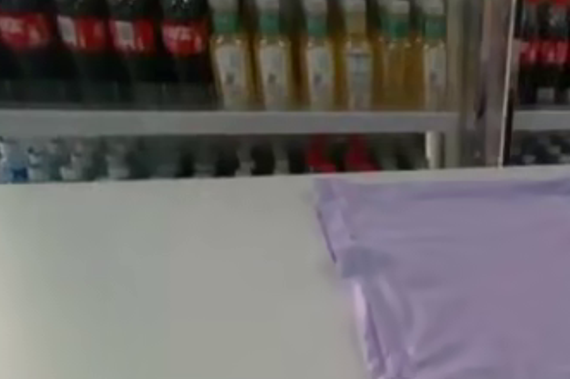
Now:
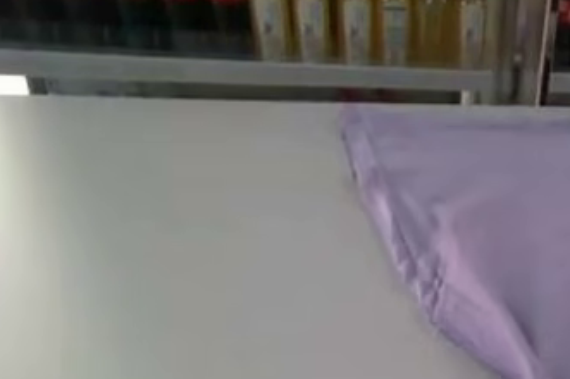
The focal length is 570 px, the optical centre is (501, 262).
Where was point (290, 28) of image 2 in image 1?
[253, 77]
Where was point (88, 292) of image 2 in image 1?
out of view
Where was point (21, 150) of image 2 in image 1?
out of view
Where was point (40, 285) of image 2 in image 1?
out of view
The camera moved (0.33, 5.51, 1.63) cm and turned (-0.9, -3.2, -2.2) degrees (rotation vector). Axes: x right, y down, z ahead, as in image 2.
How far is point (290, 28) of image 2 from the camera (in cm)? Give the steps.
Match in image 1: (253, 77)
Lens distortion: small
Corrected for the turn = (253, 77) rotated by (0.9, 3.2, 2.2) degrees = (296, 63)
Parallax in y = 63 - 28 = 35 px
Pixels from centre = 63 - 262 = -199 px
Depth = (focal length * move down - pixels from centre * move ahead) / parallax = (570 * 5.51 - (-199) * 1.63) / 35 = (3140.7 - (-324.37)) / 35 = 3465.07 / 35 = 99.0 cm
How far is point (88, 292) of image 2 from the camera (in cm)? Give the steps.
Match in image 1: out of view, so can't triangulate
Depth ≈ 26.7 cm
